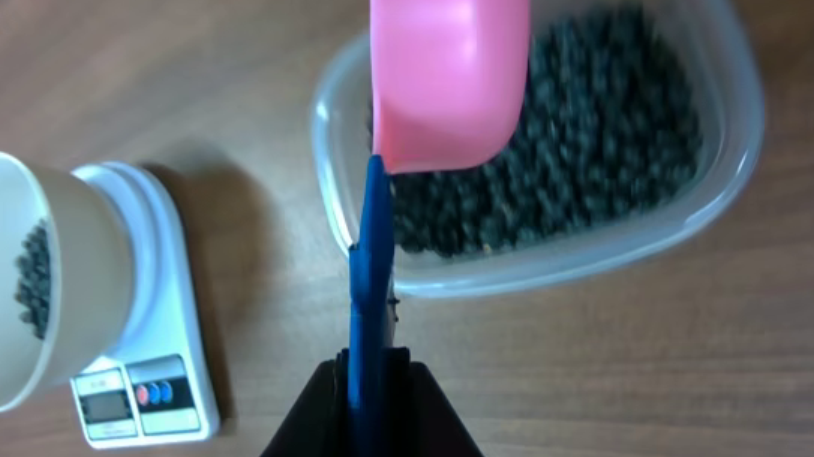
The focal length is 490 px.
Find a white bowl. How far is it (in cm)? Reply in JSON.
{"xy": [9, 194], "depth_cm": 36.2}
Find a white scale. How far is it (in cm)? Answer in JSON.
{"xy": [146, 403], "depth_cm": 35.9}
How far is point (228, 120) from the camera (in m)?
0.355
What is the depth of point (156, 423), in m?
0.355
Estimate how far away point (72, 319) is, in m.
0.284
